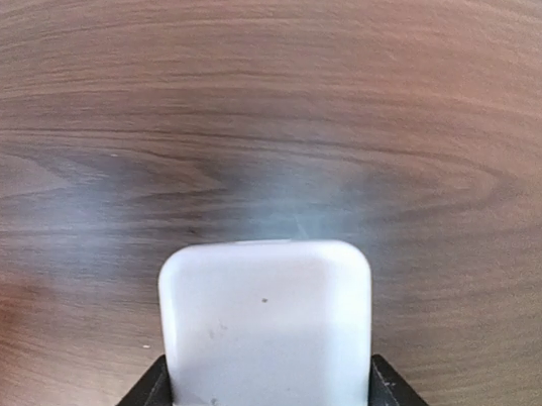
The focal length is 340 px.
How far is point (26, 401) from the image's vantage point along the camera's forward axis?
13.0 centimetres

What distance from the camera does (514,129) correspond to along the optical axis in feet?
0.519

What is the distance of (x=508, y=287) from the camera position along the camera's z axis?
0.140 meters

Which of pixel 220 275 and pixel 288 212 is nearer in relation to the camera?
pixel 220 275

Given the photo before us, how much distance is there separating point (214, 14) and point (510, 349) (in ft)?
0.799

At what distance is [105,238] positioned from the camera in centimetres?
15.0

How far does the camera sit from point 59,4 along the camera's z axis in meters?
0.187

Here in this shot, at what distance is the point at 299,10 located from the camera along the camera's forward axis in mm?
176

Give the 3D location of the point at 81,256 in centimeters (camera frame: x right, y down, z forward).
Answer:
(-9.2, 2.6, 14.8)

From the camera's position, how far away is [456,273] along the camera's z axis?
143 millimetres

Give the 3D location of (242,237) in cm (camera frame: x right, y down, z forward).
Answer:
(-1.2, 1.5, 14.9)

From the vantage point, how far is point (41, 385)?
0.133 metres

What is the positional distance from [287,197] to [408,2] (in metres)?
0.149

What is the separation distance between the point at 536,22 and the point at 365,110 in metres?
0.177

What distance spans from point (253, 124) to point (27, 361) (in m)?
0.172

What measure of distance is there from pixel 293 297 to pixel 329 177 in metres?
0.086

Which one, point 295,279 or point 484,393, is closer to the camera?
point 295,279

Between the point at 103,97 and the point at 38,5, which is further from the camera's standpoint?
the point at 38,5

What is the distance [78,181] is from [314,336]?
141mm

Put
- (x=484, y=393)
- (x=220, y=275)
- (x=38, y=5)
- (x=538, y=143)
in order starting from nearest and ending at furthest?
(x=220, y=275) → (x=484, y=393) → (x=538, y=143) → (x=38, y=5)

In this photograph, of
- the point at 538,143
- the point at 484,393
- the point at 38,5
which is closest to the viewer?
the point at 484,393

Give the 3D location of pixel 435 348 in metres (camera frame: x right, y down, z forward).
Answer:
(0.075, 0.067, 0.135)

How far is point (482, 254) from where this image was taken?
0.144 metres
